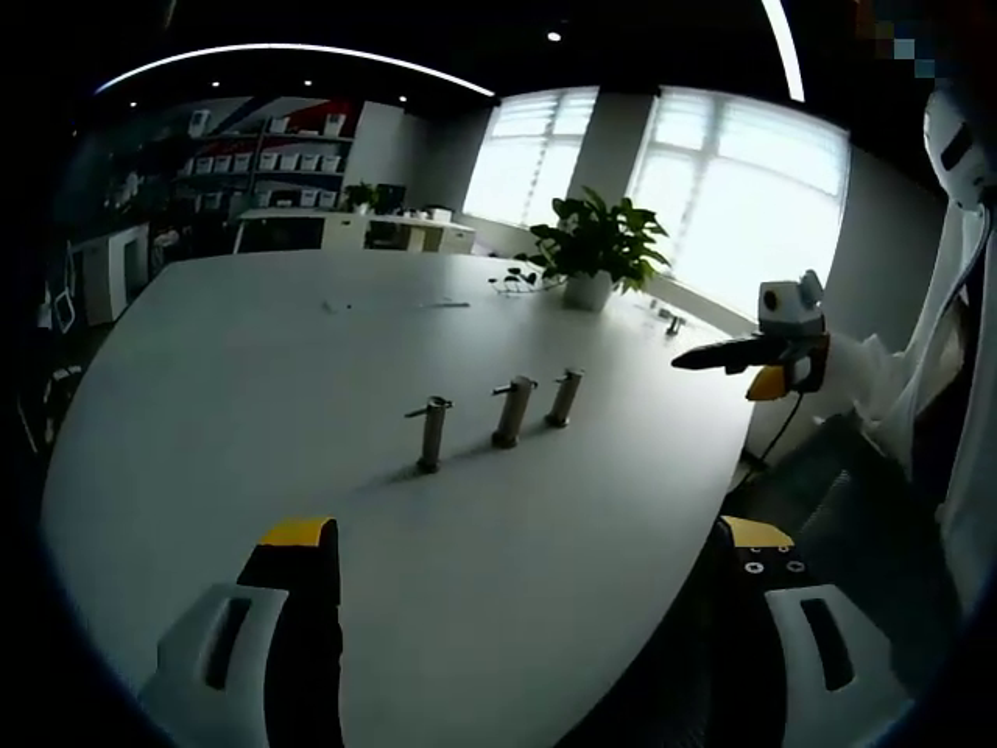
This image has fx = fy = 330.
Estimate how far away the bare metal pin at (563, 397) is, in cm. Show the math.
Real span ≈ 6.7 cm
Edge pixels: (554, 426), (573, 368)
Apparent span = √((573 - 554)² + (426 - 368)²) = 61 px
Distance = focal length × real span / apparent span = 330 × 6.7 / 61 = 36.2 cm
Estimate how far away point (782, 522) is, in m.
0.209
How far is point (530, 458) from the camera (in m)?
0.298
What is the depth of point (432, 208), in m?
3.625
